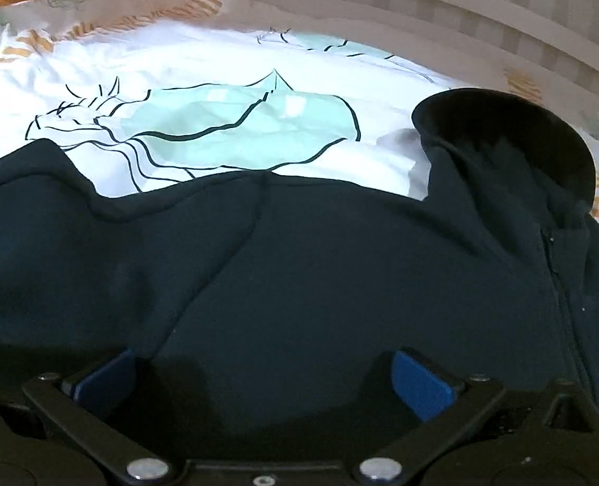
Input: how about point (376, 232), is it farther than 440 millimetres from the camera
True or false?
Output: false
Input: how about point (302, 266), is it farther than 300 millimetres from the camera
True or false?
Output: false
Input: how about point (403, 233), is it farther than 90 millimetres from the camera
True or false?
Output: true
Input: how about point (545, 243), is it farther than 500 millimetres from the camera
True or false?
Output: false
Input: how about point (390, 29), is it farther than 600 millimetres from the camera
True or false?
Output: true
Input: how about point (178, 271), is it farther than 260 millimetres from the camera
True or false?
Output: false
